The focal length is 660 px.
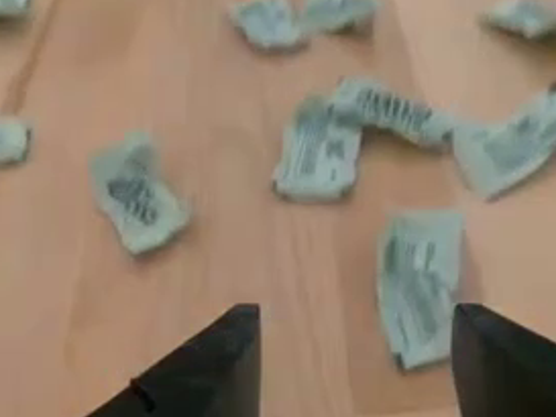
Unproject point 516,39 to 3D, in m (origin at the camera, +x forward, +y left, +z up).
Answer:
(0.316, -0.115, 0.081)

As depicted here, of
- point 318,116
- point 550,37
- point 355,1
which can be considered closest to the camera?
point 318,116

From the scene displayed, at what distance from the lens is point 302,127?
278 millimetres

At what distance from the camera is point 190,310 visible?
0.224 metres

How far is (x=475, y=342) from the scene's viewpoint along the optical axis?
93 millimetres

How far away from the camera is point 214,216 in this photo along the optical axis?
0.830ft

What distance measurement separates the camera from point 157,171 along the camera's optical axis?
270mm

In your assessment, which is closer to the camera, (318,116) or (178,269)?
(178,269)

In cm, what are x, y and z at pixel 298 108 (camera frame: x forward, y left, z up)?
(28.7, -0.9, 4.3)

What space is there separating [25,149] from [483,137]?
0.193 m

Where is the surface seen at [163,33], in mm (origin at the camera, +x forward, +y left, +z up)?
(350, 60, 92)

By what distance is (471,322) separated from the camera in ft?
0.318

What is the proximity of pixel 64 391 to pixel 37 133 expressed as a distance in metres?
0.137

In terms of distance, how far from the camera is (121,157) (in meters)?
0.268

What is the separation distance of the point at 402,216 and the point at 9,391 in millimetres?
141

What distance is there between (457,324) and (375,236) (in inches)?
5.33

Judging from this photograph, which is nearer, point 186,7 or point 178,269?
point 178,269

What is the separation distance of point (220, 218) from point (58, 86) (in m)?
0.128

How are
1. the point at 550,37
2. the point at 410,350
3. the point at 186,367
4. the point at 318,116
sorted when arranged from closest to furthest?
1. the point at 186,367
2. the point at 410,350
3. the point at 318,116
4. the point at 550,37

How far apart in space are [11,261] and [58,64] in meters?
0.132

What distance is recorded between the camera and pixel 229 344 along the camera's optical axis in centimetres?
8.7

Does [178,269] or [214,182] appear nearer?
[178,269]

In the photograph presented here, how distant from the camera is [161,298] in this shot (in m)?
0.229
